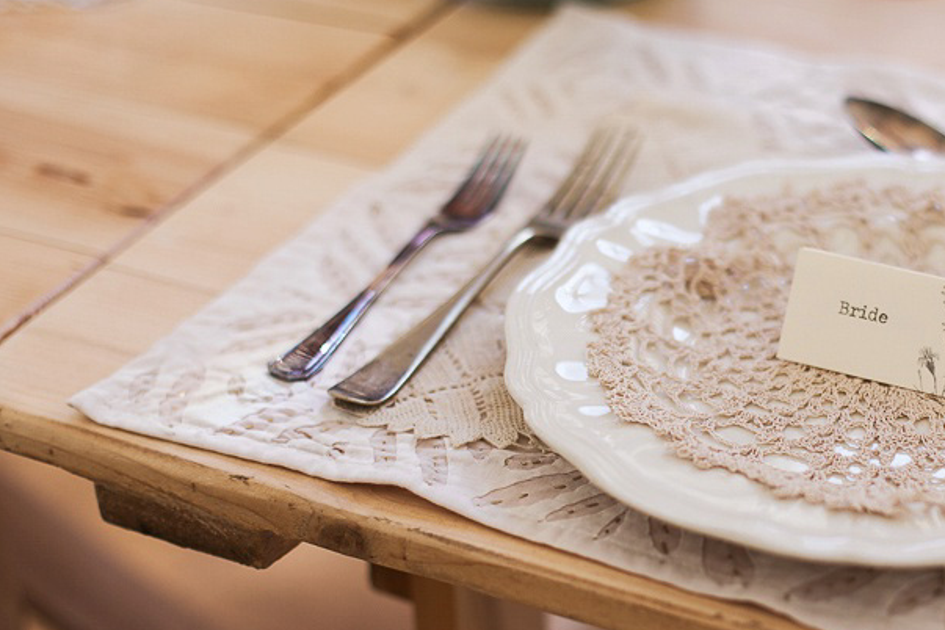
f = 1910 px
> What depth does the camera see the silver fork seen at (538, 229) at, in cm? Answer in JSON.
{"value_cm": 74.6}
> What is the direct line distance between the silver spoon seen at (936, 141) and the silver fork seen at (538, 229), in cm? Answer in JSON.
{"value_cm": 18.2}
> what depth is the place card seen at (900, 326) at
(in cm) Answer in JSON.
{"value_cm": 66.0}
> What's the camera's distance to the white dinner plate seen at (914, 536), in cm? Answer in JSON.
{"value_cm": 58.5}
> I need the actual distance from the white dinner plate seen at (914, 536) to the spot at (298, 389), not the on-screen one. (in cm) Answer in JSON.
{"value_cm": 23.2}
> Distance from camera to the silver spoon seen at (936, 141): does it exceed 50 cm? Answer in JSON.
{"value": true}
